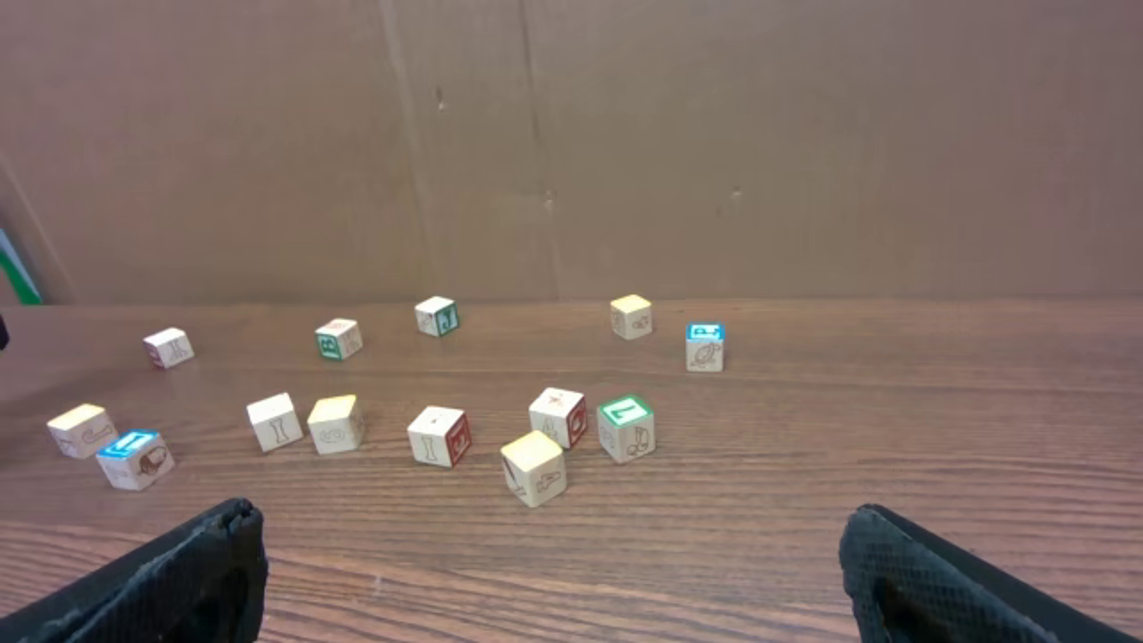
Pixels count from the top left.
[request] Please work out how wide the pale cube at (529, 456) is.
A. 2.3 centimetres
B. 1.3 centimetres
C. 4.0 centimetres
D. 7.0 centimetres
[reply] C
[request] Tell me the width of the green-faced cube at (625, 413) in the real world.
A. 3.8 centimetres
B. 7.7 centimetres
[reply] A
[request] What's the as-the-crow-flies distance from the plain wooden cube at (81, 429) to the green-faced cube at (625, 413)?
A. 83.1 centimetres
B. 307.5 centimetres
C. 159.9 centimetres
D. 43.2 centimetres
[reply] D
